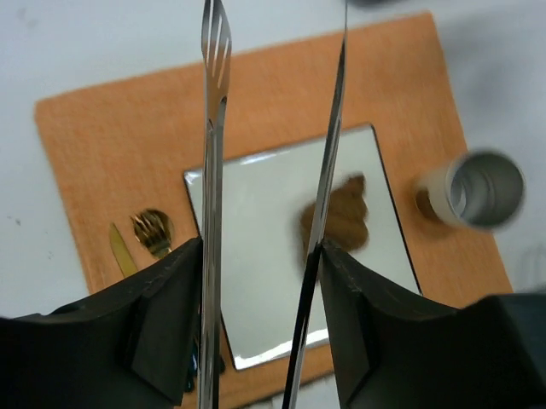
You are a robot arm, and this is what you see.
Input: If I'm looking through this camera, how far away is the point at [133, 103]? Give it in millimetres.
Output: 351 mm
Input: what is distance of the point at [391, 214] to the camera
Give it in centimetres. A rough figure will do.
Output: 37 cm
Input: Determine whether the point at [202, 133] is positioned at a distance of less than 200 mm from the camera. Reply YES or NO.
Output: NO
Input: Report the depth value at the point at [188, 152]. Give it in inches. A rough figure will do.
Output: 14 in
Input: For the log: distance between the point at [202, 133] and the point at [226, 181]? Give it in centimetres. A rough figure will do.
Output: 6 cm
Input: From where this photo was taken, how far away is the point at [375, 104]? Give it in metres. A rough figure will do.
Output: 0.38 m
